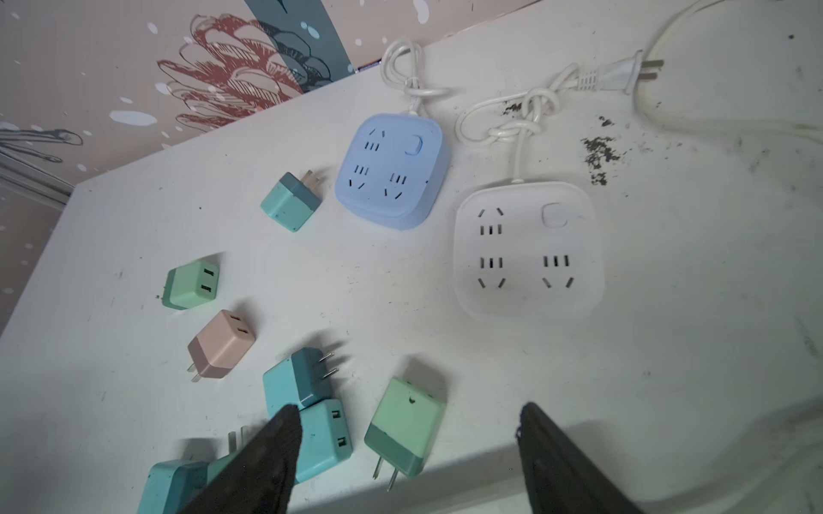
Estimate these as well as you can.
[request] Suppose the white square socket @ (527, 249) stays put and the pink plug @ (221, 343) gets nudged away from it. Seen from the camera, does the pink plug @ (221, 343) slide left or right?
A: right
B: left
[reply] B
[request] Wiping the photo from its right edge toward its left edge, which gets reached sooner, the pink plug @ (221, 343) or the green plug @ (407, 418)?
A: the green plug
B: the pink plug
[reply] A
